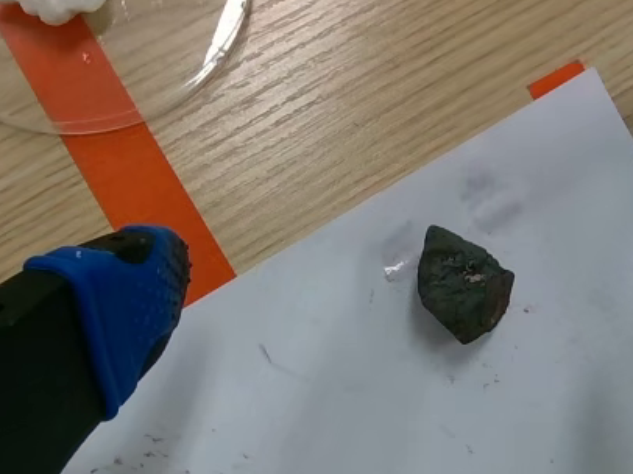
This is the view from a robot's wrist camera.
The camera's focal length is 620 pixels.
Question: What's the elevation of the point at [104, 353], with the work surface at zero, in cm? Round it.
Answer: 6 cm

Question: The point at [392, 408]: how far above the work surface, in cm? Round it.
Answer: 0 cm

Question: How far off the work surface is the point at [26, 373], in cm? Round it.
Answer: 7 cm

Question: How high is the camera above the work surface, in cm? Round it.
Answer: 15 cm

